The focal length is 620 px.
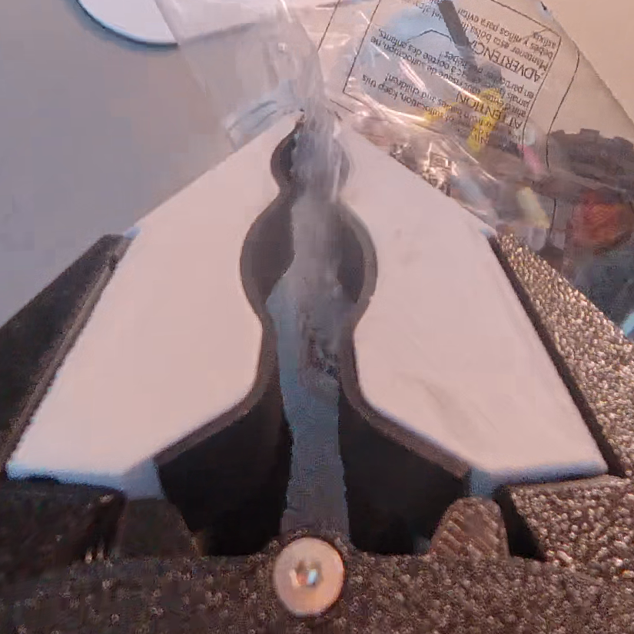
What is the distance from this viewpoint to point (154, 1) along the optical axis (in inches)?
9.56

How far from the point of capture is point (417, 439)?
2.84 inches

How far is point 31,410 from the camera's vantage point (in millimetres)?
74

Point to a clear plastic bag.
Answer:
(449, 78)

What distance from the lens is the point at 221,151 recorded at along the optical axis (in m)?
0.24

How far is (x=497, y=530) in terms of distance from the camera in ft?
0.21

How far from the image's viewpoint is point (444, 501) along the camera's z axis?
7.4 centimetres

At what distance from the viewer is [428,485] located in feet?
0.24

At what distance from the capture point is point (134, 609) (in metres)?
0.06
